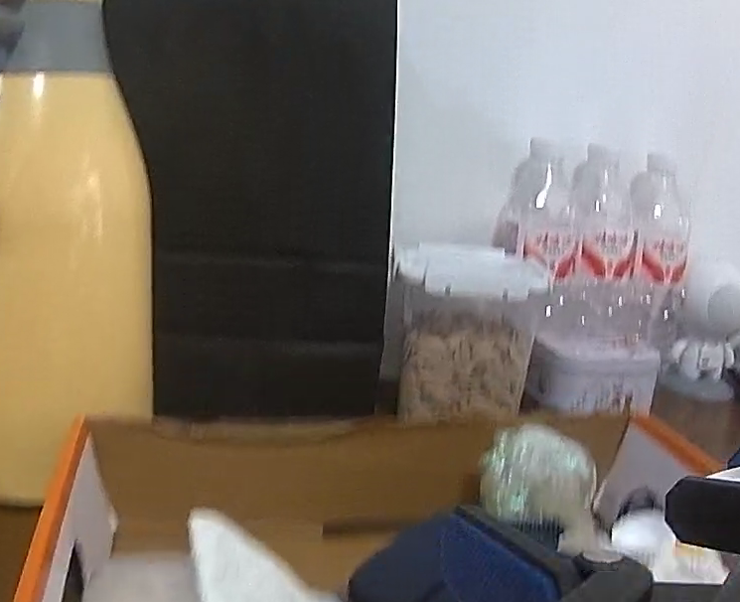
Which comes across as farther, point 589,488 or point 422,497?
point 422,497

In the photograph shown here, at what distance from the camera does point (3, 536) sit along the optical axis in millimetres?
355

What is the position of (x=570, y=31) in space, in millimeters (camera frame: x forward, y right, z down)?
(651, 197, -249)

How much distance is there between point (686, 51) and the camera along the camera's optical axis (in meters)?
0.68

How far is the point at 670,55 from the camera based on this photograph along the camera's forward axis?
2.213 feet

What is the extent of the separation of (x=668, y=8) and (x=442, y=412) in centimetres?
46.2

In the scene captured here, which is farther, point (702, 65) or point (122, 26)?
point (702, 65)

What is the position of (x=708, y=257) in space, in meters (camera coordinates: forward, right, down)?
(0.707, 0.352, -0.046)

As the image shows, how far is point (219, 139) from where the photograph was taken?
51.3 cm

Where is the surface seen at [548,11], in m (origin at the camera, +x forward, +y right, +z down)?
(0.642, 0.176, -0.265)

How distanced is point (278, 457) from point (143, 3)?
0.33 m

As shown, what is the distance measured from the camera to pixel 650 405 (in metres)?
0.61

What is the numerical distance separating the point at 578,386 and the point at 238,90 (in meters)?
0.34

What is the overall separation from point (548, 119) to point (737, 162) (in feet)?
0.77

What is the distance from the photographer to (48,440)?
1.263ft

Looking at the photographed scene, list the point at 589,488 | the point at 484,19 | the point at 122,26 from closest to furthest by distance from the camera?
the point at 589,488
the point at 122,26
the point at 484,19

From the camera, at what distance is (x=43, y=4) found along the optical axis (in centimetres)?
35.5

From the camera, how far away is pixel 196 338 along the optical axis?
1.757ft

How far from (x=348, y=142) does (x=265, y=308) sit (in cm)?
13.4

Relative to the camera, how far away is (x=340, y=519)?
1.327ft

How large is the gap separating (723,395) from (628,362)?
0.632 ft

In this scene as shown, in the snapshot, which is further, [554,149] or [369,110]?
[554,149]

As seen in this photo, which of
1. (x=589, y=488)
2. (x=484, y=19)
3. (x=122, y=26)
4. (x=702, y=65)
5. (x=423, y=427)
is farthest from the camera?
(x=702, y=65)
